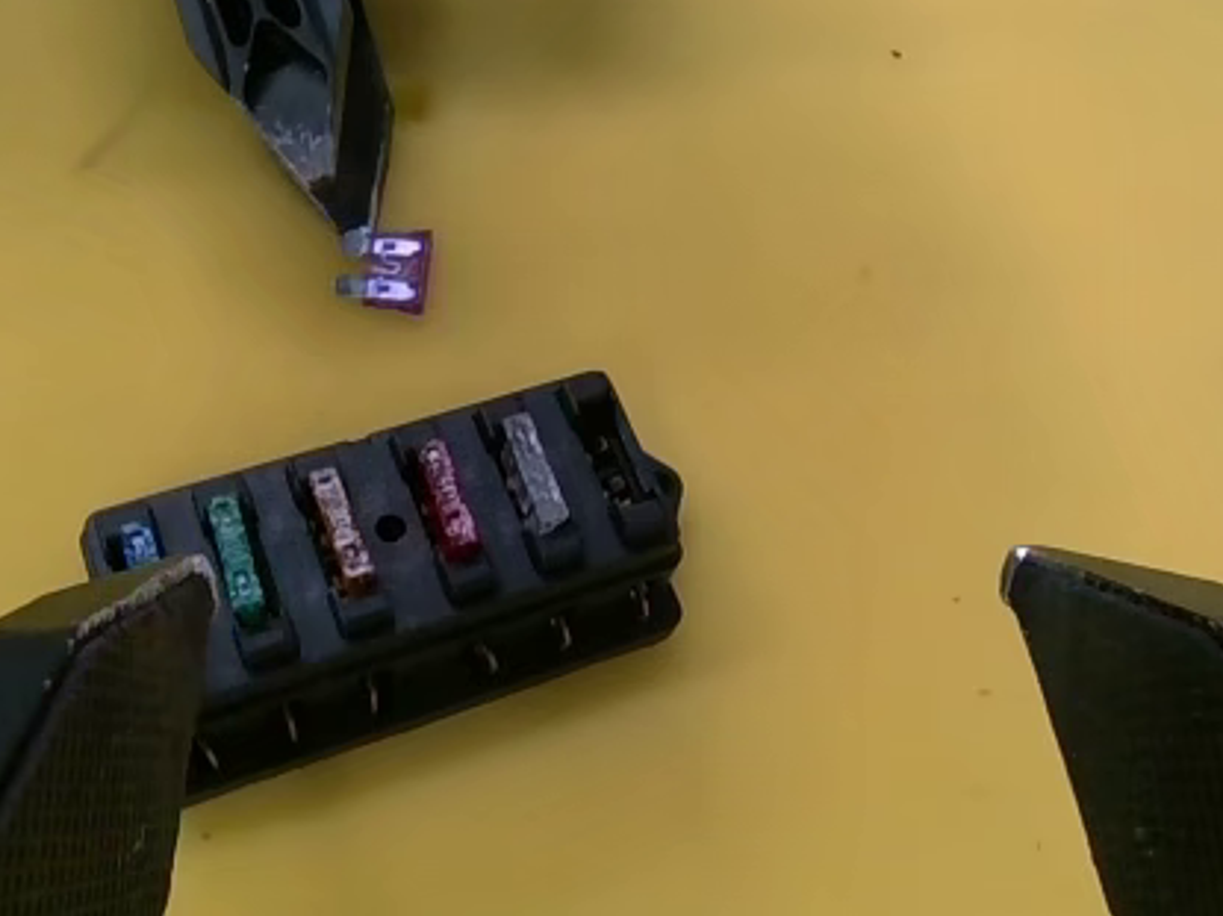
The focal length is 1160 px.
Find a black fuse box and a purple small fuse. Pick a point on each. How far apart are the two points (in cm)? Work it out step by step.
Black fuse box: pixel (490, 549), depth ≈ 19.0 cm
Purple small fuse: pixel (399, 260), depth ≈ 22.7 cm
Difference across the image ≈ 5.8 cm
Depth difference = 22.7 − 19.0 = 3.7 cm
Total distance = √(difference across the image² + depth difference²) = √(5.8² + 3.7²) = 6.9 cm
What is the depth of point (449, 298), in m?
0.230
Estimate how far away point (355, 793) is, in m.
0.190
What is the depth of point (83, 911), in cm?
7.2
